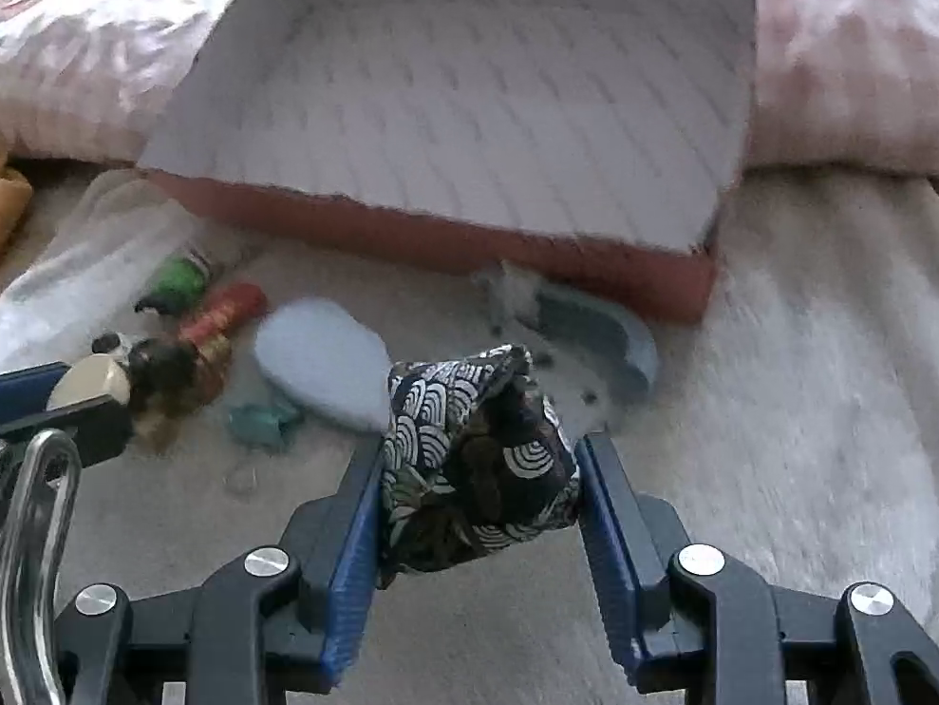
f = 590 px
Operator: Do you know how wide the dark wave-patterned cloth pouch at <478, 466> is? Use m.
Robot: 0.033 m
